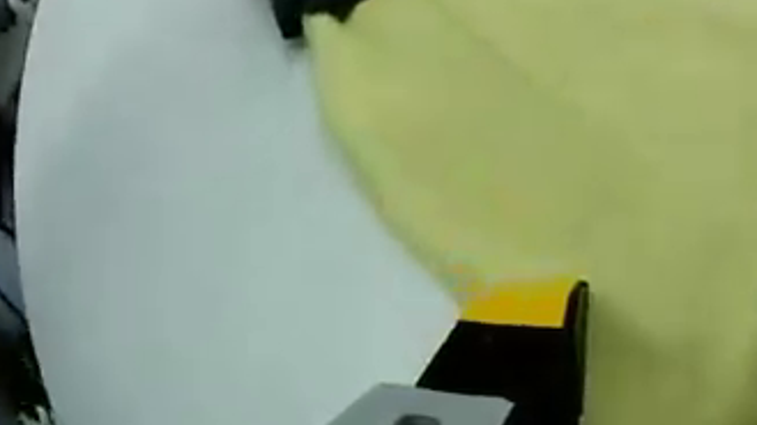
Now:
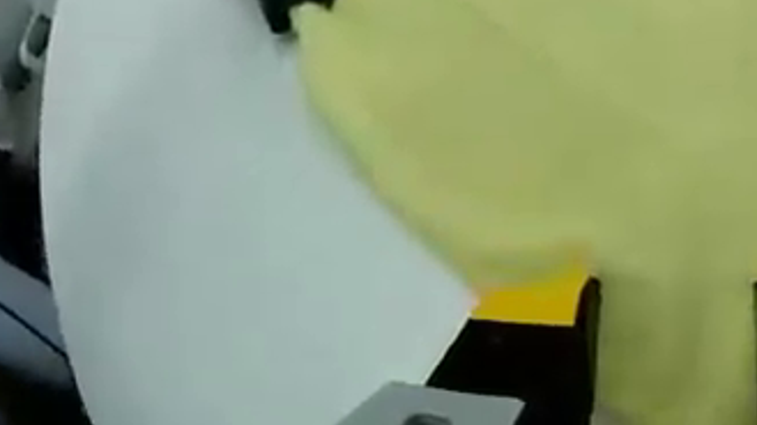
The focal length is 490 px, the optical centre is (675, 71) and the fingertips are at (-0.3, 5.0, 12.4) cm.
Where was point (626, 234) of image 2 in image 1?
[626, 273]
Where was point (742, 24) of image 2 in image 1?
[754, 88]
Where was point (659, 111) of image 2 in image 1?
[668, 164]
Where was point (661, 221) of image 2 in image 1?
[661, 265]
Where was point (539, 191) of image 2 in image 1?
[546, 230]
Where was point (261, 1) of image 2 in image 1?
[273, 2]
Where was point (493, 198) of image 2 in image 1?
[500, 233]
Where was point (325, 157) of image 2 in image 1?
[329, 172]
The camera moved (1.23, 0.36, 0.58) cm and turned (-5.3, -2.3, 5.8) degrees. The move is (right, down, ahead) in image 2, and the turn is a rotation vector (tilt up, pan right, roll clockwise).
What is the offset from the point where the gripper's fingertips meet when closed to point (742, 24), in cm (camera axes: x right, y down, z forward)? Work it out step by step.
Match in image 1: (754, 88)
Lens distortion: small
With the camera's turn undone = (754, 88) rotated by (5.3, 2.3, -5.8) degrees = (773, 34)
Parallax in x = 773 − 742 = 31 px
Pixels from centre = 773 − 675 = 98 px
Depth = (focal length × move right − pixels from centre × move ahead) / parallax = (490 × 1.23 − 98 × 0.58) / 31 = (602.7 − 56.84) / 31 = 545.86 / 31 = 17.6 cm
Right of the camera = (x − centre x) × depth / focal length = (742 − 675) × 17.6 / 490 = 2.4 cm
Down from the camera = (y − centre y) × depth / focal length = (24 − 71) × 17.6 / 490 = -1.7 cm
Offset = (right, down, depth) − fingertips = (2.4, -1.7, 17.6) − (-0.3, 5.0, 12.4) = (2.7, -6.7, 5.2) cm
Between the fingers? no
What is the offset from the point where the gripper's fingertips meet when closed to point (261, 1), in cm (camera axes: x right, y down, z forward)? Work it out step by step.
Match in image 1: (273, 2)
Lens distortion: too large to triangulate
Depth by eye ≈ 15.4 cm
Right of the camera ≈ -18.1 cm
Down from the camera ≈ -3.0 cm
Offset = (right, down, depth) − fingertips = (-18.1, -3.0, 15.4) − (-0.3, 5.0, 12.4) = (-17.8, -8.0, 3.0) cm
Between the fingers? no
